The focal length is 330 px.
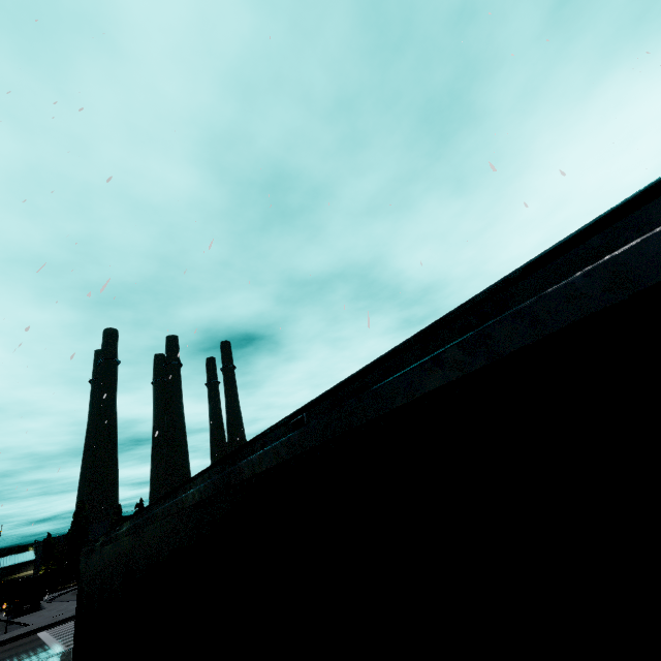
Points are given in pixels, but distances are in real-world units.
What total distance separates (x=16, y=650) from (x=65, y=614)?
34.2 ft

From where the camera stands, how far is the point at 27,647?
20.2 meters

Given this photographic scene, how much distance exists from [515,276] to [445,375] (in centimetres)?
40

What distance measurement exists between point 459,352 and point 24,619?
5427cm

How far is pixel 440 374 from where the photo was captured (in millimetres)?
1185

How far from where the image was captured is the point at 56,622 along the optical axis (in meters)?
25.3

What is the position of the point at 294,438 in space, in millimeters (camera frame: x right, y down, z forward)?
(-197, 596, 1824)

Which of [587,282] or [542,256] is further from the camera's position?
[542,256]

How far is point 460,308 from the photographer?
115 cm

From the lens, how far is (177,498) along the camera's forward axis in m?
3.25

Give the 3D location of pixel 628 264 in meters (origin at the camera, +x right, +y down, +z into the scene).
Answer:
(0.74, -0.16, 0.82)

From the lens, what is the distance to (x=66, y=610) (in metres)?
30.6

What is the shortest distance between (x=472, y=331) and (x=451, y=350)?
10cm

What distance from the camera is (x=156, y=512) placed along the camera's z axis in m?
3.69

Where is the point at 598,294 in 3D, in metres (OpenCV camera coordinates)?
(0.70, -0.09, 0.86)

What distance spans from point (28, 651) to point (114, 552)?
79.9 ft

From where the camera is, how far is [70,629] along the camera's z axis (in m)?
22.0

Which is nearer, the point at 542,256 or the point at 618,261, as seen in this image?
the point at 618,261

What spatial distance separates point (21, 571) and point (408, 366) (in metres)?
117

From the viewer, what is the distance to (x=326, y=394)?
1673mm
